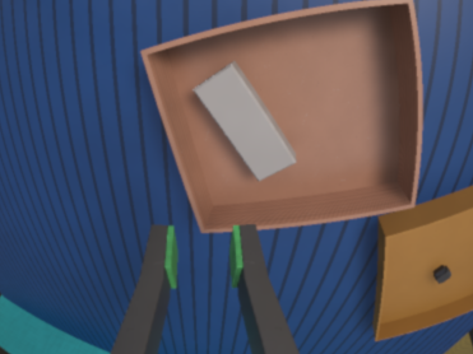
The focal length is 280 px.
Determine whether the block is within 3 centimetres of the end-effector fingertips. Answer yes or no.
No
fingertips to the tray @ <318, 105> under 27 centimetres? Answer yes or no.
Yes
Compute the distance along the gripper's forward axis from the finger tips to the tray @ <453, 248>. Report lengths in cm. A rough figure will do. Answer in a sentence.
The tray @ <453, 248> lies ahead of the gripper tips, along the gripper axis, by 1 centimetre.
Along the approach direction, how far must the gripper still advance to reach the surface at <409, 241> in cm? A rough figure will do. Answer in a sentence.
Only counting the approach direction, the surface at <409, 241> is forward of the fingertip plane by 3 centimetres.
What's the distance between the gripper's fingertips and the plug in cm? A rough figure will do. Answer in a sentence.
The Euclidean distance from the gripper fingertips to the plug is 27 centimetres.
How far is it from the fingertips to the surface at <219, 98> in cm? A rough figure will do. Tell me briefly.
The surface at <219, 98> sits 9 centimetres from the gripper's fingertips.
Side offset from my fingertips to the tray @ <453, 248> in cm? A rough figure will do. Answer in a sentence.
I need to move sideways to line up with the tray @ <453, 248>, and the move is 25 centimetres right.
